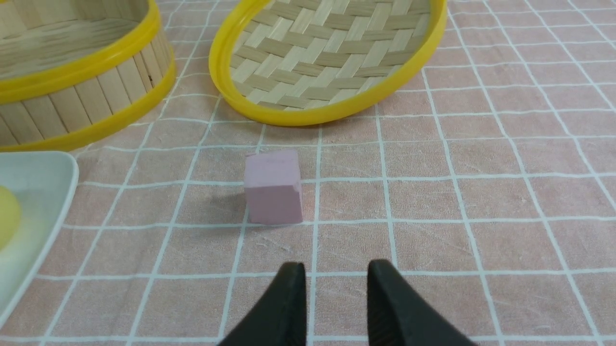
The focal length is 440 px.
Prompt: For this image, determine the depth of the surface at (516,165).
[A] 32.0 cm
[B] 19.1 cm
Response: A

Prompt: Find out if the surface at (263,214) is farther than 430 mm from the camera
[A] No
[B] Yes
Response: A

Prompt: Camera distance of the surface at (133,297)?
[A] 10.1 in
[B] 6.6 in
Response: A

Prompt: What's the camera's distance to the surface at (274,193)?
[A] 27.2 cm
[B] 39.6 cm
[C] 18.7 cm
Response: A

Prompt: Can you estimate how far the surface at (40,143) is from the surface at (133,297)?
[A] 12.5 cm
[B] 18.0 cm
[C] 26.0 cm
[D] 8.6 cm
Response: B

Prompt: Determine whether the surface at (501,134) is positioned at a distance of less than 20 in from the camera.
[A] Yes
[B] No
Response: A

